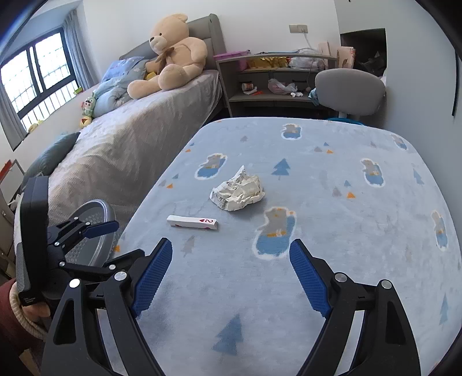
How far off is the small white box at (177, 221) from whoever took this picture?
Answer: roughly 27.4 cm
Checking: how far is the small white box at (177, 221) from the paper at (242, 189)?
Answer: roughly 11.7 cm
How long is the paper at (242, 189), measured along its longest visible side?
Answer: roughly 7.9 cm
So how far away from us is the paper at (242, 189) in this picture?
Answer: roughly 25.5 cm
